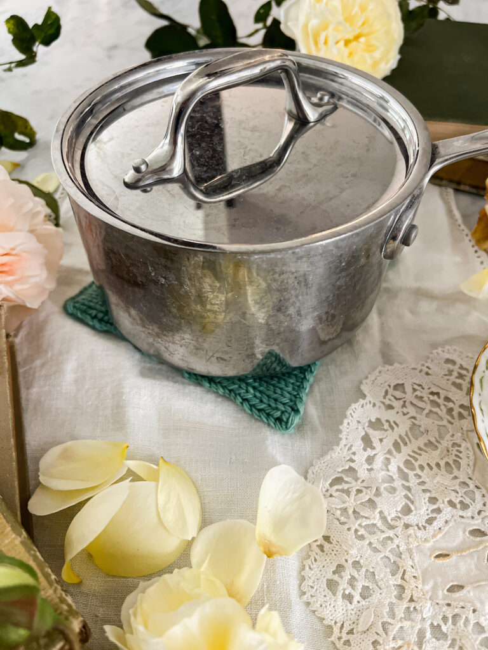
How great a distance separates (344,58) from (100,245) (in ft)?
0.89

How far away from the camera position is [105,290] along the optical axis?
0.39 m

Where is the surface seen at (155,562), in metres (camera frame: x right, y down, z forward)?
(-0.04, 0.12, 0.31)

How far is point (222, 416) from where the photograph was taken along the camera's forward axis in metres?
0.39

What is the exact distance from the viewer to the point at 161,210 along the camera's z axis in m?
0.35

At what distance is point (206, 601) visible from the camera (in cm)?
25

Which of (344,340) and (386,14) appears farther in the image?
(386,14)

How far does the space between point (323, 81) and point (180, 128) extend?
0.48ft

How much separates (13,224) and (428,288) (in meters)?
0.30

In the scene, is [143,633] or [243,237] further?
[243,237]

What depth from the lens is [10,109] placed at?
65 centimetres

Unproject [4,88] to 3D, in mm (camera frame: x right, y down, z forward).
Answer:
(-264, -261, 682)

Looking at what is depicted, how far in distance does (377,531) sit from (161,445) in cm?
13

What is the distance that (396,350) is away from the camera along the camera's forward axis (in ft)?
1.42

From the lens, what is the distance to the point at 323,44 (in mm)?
490

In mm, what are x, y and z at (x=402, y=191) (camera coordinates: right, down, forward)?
(85, -72, 333)

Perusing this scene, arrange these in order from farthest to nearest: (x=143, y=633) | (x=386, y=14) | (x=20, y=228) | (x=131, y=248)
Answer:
(x=386, y=14) → (x=20, y=228) → (x=131, y=248) → (x=143, y=633)

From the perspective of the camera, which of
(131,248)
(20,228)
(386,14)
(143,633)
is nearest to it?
(143,633)

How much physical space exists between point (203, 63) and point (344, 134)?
12cm

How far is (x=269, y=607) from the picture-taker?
0.31 meters

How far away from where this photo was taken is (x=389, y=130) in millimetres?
399

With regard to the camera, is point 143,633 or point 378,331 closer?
point 143,633

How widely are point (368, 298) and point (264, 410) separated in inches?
3.8
